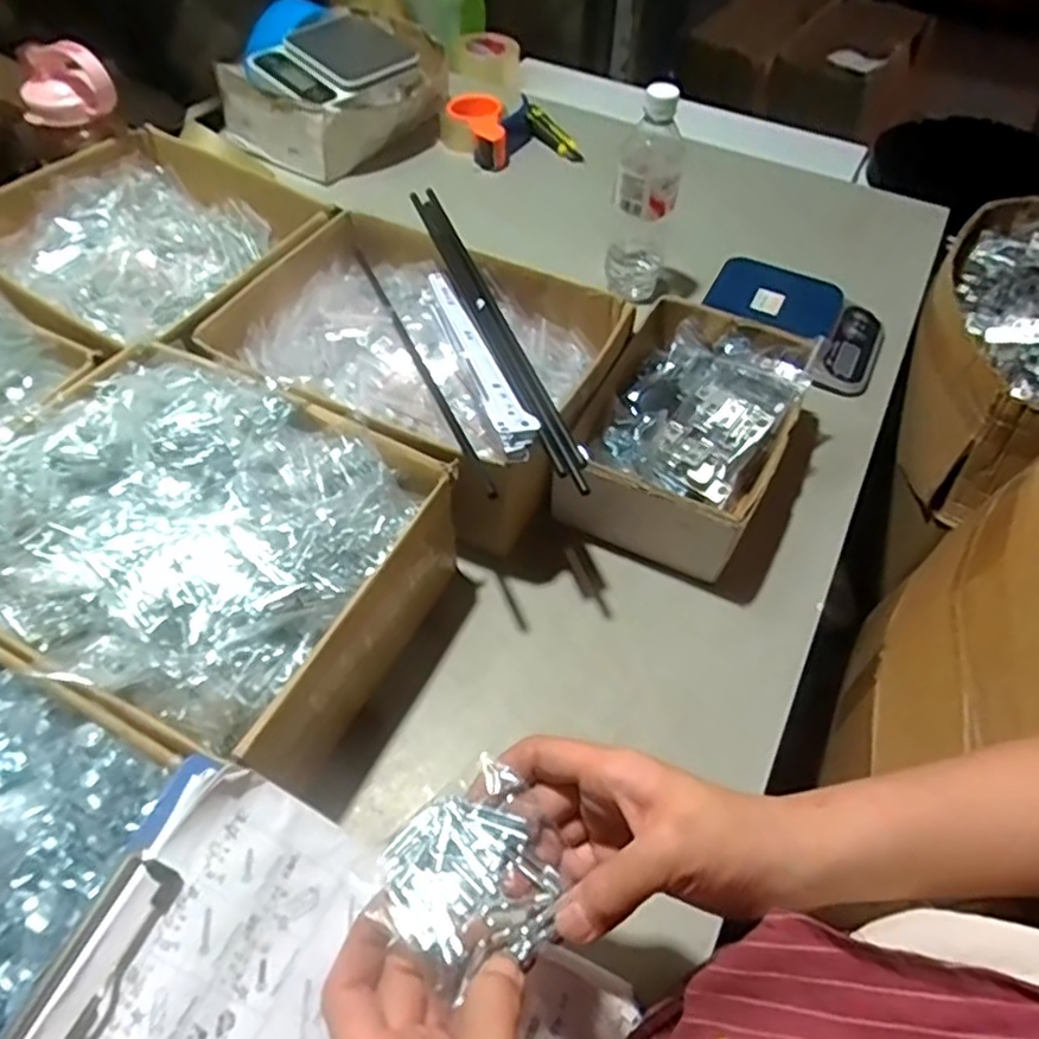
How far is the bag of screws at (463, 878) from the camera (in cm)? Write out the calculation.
Edges: (369, 919), (518, 774)
Real size ≈ 9.6 cm
Size in pixels = √((518 - 369)² + (919 - 774)²) = 208 px
Focal length ≈ 740 px
Distance = focal length × real size / size in pixels = 740 × 9.6 / 208 = 34.2 cm
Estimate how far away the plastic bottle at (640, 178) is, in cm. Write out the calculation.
Edges: (665, 81), (627, 301)
Real size ≈ 23.4 cm
Size in pixels = √((665 - 627)² + (301 - 81)²) = 223 px
Distance = focal length × real size / size in pixels = 740 × 23.4 / 223 = 77.7 cm
